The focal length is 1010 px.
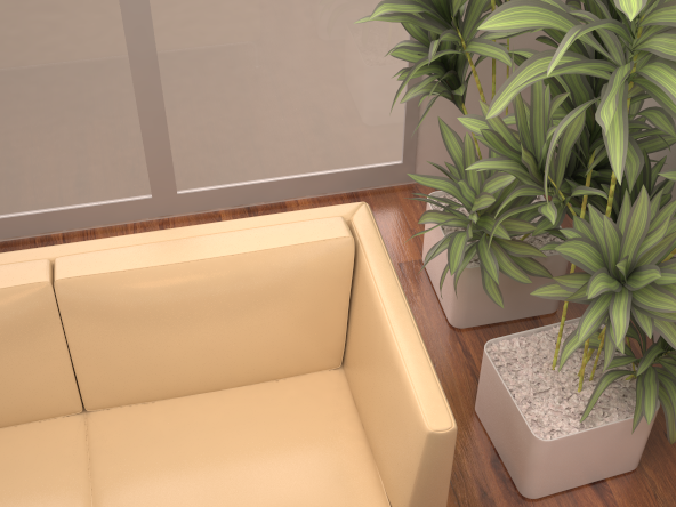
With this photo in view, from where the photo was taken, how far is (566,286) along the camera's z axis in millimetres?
2484

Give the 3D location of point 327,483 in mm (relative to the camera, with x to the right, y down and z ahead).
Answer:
(-29, 611, 2643)

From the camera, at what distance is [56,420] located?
2834 millimetres

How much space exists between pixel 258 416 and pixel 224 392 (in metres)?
0.14

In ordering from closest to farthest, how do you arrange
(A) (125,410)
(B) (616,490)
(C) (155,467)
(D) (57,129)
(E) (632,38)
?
(E) (632,38) → (C) (155,467) → (A) (125,410) → (B) (616,490) → (D) (57,129)

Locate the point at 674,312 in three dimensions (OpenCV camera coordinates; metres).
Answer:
(0.78, 0.14, 2.32)

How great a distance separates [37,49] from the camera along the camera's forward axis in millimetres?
3498

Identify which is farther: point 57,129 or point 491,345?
point 57,129

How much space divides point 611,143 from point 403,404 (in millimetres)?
835

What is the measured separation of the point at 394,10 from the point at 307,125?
1268 mm

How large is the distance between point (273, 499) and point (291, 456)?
0.15 meters

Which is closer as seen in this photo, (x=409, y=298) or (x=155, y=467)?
(x=155, y=467)

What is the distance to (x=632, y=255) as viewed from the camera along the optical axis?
2.34 metres

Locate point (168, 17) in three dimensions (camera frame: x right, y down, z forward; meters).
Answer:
(-0.58, -0.80, 3.53)

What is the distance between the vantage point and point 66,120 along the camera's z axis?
146 inches

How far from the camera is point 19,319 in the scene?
263cm

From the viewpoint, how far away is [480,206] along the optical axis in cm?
302

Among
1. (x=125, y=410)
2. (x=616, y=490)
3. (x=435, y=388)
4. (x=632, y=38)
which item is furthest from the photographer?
(x=616, y=490)

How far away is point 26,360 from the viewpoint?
2.70 metres

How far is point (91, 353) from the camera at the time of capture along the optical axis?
2741 mm

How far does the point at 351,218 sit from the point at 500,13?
36.5 inches

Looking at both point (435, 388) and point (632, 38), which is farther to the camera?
point (435, 388)

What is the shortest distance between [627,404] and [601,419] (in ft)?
0.36
